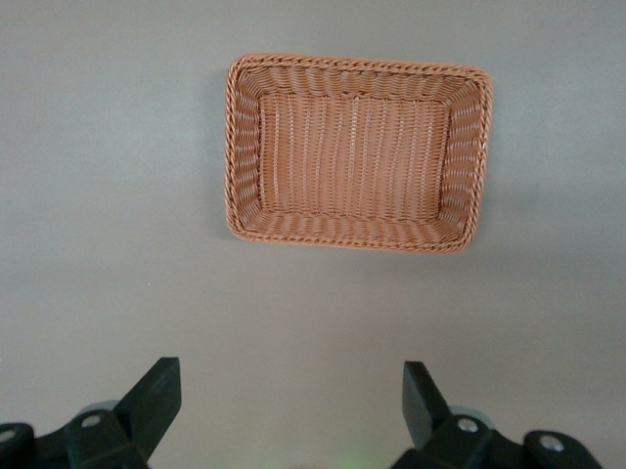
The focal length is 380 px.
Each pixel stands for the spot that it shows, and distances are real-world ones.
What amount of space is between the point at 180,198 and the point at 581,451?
1.868 feet

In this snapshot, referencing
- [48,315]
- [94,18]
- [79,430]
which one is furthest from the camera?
[48,315]

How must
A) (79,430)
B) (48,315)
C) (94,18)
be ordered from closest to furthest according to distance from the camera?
(79,430) < (94,18) < (48,315)

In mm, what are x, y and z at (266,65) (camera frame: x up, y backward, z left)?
(223, -487, 64)

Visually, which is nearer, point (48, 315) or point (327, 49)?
point (327, 49)

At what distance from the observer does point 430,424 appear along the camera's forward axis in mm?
114

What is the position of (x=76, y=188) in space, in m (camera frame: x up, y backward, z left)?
(0.078, -0.579, 0.369)

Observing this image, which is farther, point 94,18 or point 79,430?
point 94,18

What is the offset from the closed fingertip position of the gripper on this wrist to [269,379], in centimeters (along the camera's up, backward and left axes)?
(-17.5, -47.1, 6.8)

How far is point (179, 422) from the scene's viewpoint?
2.148 ft

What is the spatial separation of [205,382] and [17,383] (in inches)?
12.87

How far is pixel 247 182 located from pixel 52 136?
0.31 meters

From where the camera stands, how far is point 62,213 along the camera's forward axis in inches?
23.12

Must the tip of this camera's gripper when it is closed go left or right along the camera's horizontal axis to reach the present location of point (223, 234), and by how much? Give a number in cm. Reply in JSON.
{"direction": "left", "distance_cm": 13.3}

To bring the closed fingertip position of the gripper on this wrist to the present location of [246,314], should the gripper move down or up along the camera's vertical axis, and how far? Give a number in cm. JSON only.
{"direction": "down", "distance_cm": 6.0}

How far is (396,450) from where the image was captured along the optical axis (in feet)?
2.15

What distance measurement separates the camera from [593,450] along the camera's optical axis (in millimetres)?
647

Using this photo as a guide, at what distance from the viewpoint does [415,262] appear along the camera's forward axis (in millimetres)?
591

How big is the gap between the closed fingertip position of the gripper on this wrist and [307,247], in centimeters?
42.8

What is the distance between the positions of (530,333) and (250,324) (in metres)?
0.45

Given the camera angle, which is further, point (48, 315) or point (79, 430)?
point (48, 315)

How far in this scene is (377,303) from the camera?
0.61 meters

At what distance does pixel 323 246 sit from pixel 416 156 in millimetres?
190

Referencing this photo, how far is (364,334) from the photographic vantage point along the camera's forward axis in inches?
24.26

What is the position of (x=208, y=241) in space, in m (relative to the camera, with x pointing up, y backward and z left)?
(-0.005, -0.592, 0.167)

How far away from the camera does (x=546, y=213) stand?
0.57 m

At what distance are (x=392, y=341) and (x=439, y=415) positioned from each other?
0.52 metres
